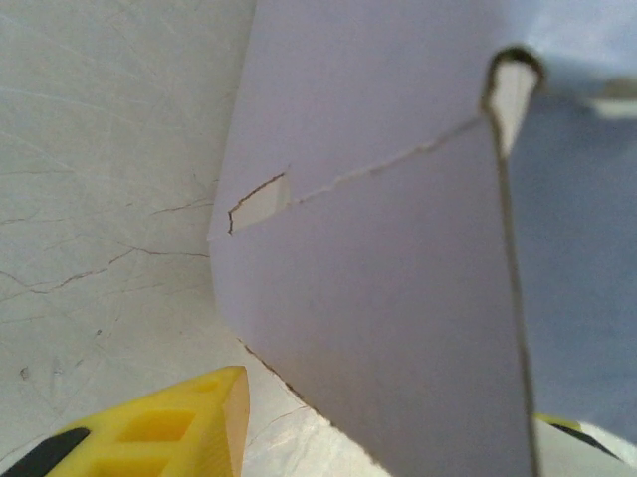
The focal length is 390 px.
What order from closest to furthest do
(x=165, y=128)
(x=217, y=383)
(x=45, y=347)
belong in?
(x=217, y=383) < (x=45, y=347) < (x=165, y=128)

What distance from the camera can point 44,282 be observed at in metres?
0.139

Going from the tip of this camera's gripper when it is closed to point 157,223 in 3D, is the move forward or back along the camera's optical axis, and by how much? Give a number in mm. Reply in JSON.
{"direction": "forward", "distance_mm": 61}

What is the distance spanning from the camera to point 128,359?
147 mm

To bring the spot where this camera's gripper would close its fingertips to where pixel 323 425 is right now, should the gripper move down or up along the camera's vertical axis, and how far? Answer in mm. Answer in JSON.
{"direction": "down", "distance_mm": 47}

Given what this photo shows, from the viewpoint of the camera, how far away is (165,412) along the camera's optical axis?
0.231 feet

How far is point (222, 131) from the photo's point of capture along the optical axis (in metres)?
0.166

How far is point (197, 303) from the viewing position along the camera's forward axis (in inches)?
6.19

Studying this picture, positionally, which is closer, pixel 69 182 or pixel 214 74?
pixel 69 182

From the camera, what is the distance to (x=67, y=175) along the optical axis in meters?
0.144

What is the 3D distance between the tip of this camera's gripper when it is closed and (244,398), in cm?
1.7

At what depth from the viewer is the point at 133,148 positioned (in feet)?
0.502

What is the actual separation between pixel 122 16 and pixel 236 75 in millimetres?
49

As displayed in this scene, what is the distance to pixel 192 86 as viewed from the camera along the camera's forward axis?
163 mm

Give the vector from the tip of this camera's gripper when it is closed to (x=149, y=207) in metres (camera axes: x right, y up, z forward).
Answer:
(-0.065, 0.048, 0.061)

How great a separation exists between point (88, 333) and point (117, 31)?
0.118 meters

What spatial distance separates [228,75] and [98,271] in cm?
9.7

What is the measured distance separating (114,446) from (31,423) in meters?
0.106

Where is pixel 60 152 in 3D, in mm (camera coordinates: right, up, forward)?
(-94, 32, 143)

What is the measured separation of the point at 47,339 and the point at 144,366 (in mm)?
35

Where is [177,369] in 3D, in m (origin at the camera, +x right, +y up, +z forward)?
(-0.053, -0.051, 0.153)

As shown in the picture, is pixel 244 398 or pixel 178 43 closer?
pixel 244 398

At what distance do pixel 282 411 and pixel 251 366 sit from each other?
24 mm

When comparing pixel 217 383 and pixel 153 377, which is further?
pixel 153 377

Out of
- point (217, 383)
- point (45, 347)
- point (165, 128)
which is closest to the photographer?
point (217, 383)

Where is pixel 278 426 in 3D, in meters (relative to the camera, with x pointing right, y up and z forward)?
(-0.015, -0.080, 0.165)

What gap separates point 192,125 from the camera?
16.2 cm
